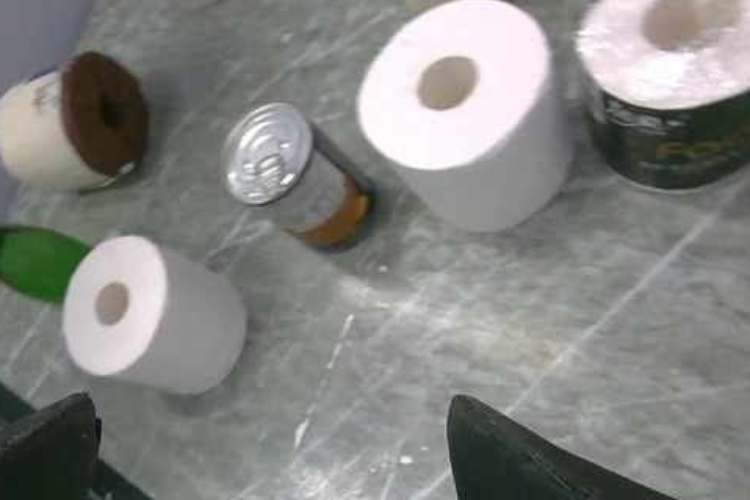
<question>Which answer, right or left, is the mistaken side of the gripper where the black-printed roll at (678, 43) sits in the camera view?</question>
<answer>Left</answer>
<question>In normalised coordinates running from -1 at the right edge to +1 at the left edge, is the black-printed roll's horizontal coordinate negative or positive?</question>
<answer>Negative</answer>
